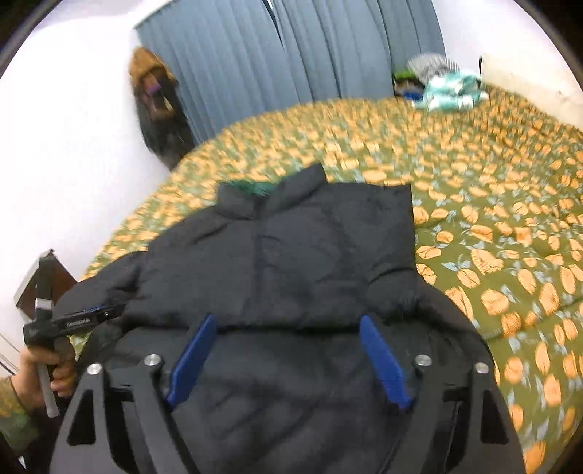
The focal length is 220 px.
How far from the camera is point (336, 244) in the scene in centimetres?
28.2

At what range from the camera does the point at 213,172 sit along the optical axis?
815 mm

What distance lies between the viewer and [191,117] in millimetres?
2257

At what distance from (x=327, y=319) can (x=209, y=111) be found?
9.409 feet

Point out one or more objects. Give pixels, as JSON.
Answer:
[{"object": "floral bedspread", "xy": [492, 219]}]

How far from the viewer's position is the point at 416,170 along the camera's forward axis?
1.597 feet

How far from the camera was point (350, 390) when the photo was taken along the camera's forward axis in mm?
154

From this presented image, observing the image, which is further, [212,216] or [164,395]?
[212,216]

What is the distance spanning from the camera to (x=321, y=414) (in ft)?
0.461

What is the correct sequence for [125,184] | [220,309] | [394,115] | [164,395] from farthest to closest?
1. [125,184]
2. [394,115]
3. [220,309]
4. [164,395]

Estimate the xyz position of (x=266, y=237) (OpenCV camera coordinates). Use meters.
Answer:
(-0.027, -0.020, 0.314)

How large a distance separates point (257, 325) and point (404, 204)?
271 mm

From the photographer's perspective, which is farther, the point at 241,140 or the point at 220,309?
the point at 241,140

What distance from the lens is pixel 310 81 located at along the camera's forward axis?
5.990 ft

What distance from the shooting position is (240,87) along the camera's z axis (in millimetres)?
1972

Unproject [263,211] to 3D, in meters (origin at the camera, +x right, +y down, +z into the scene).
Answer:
(-0.043, -0.076, 0.414)

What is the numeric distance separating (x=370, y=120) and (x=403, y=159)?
485mm

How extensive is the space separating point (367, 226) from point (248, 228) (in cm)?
17.7
